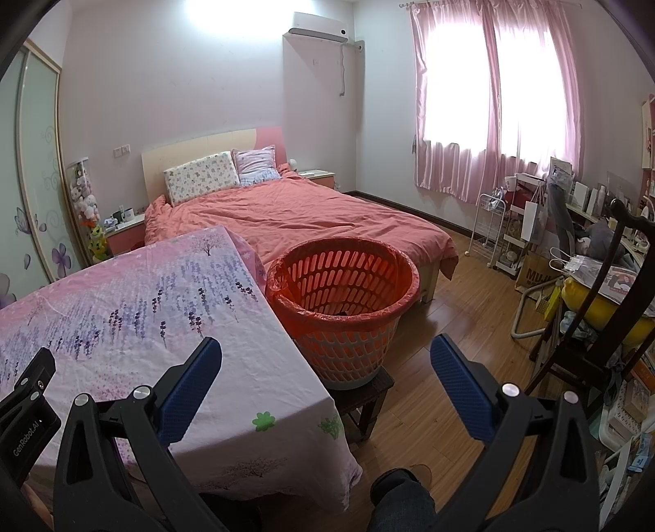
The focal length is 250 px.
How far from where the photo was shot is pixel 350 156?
3.043 meters

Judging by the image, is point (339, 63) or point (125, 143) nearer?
point (125, 143)

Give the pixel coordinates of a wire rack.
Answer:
(491,228)

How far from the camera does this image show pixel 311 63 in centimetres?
216.1

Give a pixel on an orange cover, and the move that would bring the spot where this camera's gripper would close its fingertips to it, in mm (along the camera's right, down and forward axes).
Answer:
(310, 221), offset (-87, -280, 1188)

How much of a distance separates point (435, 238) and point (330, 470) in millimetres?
1115

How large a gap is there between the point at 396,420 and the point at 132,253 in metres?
1.037

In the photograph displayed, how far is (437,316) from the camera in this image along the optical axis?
1.312 meters

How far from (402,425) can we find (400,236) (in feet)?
2.680

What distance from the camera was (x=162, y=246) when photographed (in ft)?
1.770

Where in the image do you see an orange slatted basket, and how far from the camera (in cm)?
(342, 286), 60.0 cm

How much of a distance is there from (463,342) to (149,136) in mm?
2828

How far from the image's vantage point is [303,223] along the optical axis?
130.6cm

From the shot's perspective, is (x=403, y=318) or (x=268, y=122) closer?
(x=403, y=318)

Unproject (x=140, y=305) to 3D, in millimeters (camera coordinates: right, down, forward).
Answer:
(-319, 65, 342)

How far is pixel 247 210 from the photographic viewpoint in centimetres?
156.7

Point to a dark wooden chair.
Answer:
(604, 341)

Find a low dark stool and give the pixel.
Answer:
(364, 393)

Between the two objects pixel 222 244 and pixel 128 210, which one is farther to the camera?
pixel 128 210

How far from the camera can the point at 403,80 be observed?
208.7cm

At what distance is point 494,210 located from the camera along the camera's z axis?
160.2 cm

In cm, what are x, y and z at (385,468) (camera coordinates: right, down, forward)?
(20.0, 69.2, 65.0)
